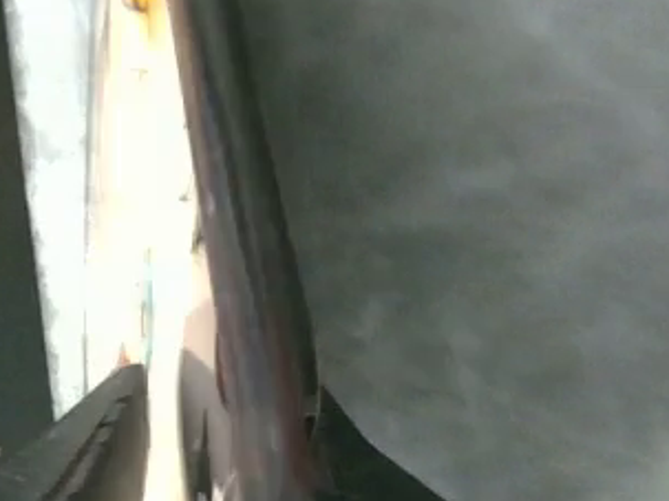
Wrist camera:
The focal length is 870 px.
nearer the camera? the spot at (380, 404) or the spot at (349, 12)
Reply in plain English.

Closer: the spot at (349, 12)

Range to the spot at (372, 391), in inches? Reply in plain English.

The spot at (372, 391) sits about 7.9 inches away.

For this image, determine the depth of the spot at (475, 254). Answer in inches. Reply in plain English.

It's 6.3 inches away.

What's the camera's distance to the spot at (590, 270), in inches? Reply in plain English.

Somewhere near 5.5 inches.

